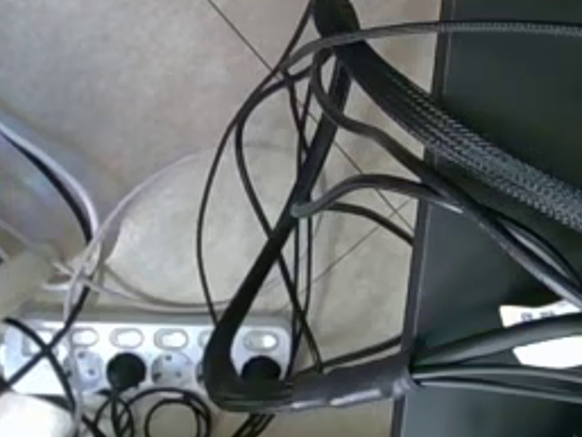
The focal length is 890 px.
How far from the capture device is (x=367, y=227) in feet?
2.833

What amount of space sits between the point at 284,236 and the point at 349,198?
0.622 ft

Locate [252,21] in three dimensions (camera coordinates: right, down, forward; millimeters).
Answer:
(-37, -187, 831)

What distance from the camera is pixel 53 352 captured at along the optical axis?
843 mm

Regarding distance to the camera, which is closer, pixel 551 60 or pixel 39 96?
pixel 551 60

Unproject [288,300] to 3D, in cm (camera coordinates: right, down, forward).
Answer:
(-0.2, 7.4, 83.8)

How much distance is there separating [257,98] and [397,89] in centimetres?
45.0

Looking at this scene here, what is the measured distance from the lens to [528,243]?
332 millimetres

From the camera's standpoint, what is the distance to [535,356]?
34.8 cm

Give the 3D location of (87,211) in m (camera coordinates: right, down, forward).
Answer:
(-0.197, -0.008, 0.860)

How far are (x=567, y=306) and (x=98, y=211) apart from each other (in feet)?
1.979

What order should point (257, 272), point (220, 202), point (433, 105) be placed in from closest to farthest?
point (433, 105) < point (257, 272) < point (220, 202)

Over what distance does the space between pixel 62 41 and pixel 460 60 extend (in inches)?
22.90

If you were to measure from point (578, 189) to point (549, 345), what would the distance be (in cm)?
6.2

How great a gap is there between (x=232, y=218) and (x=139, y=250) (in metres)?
0.096

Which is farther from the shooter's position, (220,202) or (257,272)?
(220,202)

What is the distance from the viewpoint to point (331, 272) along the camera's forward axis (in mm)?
873

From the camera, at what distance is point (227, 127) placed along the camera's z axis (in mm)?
827

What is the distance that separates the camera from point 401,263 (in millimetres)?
871

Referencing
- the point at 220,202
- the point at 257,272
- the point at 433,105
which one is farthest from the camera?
the point at 220,202

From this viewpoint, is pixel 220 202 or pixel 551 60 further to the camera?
pixel 220 202

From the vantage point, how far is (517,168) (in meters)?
0.329

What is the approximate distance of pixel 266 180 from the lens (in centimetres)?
83.5
